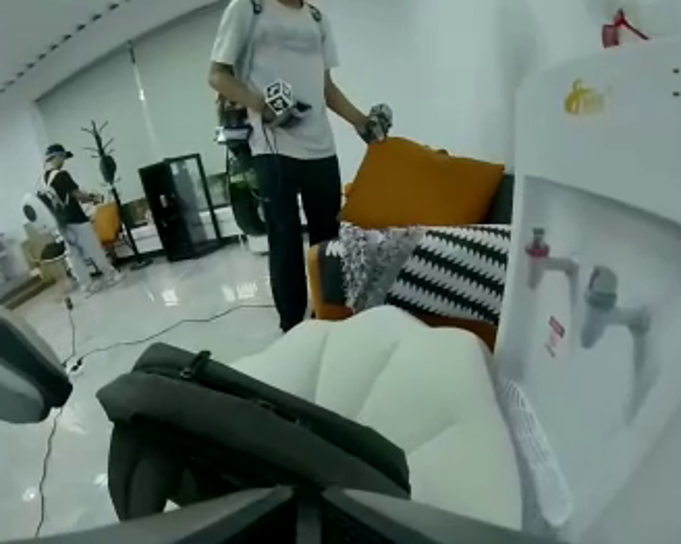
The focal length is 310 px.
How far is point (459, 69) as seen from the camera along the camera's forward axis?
4.979 ft

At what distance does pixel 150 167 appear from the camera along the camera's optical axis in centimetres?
280.7

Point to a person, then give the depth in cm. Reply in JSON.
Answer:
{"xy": [297, 115], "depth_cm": 119.4}

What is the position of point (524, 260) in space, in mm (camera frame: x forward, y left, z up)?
(355, -220, 20)

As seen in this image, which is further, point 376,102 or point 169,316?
point 376,102

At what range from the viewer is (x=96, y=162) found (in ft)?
10.412

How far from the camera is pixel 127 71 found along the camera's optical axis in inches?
114.58

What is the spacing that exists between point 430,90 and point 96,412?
9.139 feet

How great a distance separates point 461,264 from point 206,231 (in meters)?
3.208

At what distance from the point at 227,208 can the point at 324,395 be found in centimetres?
315.1

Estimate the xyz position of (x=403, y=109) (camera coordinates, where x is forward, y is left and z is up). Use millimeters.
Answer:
(2732, -572, 1466)

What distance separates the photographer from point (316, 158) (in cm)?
129.8

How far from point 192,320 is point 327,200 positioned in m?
1.236

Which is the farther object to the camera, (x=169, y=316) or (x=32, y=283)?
(x=32, y=283)

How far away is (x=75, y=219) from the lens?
2.427 m

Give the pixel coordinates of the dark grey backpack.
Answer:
[248,405]

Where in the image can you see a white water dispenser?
[619,219]

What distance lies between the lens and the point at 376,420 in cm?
46.8

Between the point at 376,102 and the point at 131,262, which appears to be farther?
the point at 131,262

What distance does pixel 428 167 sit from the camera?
1058mm
